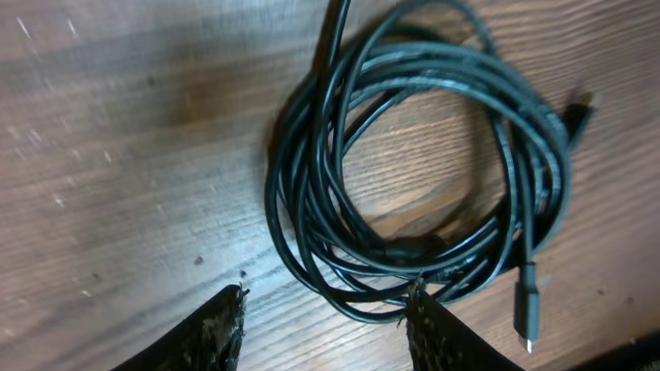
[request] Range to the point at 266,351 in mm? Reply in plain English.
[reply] It's roughly 178 millimeters from the lens.
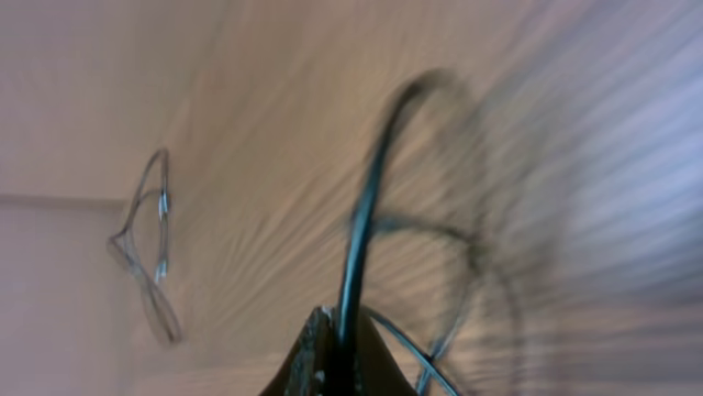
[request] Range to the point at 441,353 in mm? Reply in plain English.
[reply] It's roughly 187 millimeters from the lens.
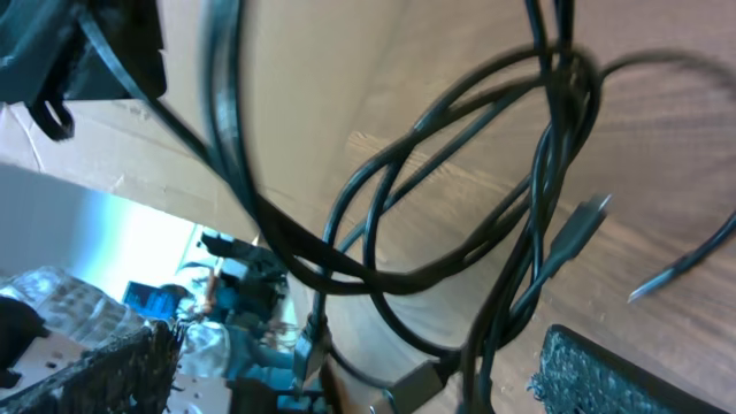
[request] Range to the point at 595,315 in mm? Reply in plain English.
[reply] It's roughly 260 millimeters from the lens.
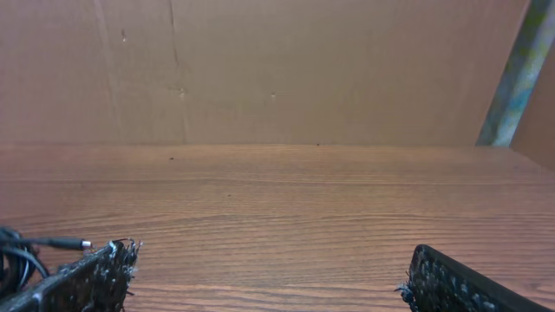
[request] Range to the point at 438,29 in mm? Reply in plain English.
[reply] It's roughly 540 millimeters from the lens.
